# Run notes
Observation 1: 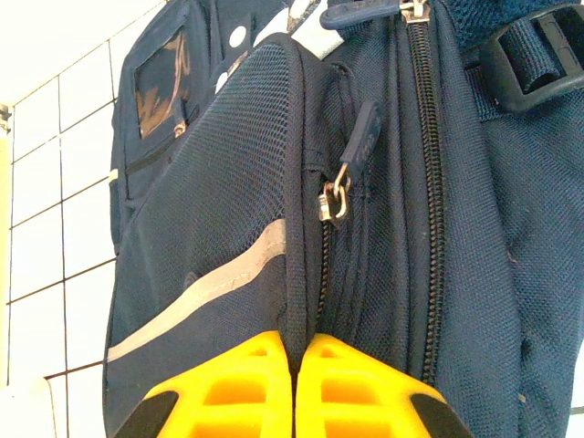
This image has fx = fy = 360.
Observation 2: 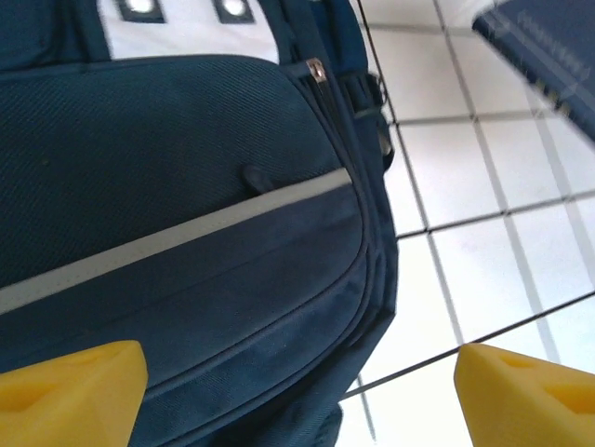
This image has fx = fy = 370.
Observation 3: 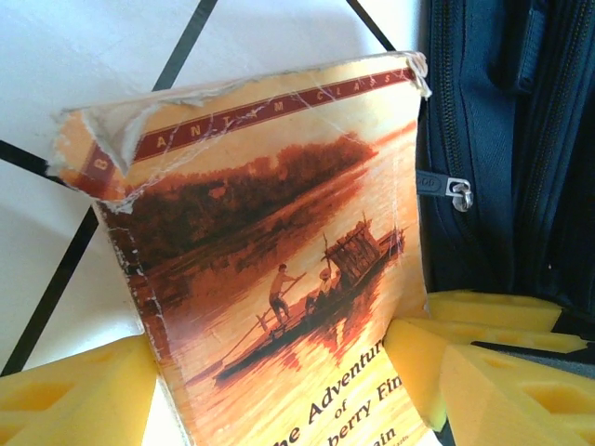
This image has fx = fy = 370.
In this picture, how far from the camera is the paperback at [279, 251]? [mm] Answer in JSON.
{"result_mm": 97}

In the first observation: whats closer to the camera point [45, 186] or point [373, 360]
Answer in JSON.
{"result": "point [373, 360]"}

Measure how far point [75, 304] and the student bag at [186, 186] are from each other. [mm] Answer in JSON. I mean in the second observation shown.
{"result_mm": 72}

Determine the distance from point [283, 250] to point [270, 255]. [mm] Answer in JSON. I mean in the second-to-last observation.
{"result_mm": 8}

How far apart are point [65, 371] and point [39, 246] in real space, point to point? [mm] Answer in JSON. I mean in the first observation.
{"result_mm": 160}

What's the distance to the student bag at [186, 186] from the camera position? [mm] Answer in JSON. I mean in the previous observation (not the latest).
{"result_mm": 184}

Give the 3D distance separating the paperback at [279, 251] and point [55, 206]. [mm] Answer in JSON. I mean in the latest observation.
{"result_mm": 58}

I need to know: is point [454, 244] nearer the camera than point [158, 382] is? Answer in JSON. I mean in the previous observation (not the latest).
{"result": false}

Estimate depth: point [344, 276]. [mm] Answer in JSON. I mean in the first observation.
{"result_mm": 99}

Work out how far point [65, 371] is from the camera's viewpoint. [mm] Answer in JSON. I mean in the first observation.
{"result_mm": 378}

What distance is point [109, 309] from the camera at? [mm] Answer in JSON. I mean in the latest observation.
{"result_mm": 104}

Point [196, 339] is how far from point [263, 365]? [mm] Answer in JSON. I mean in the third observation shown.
{"result_mm": 25}

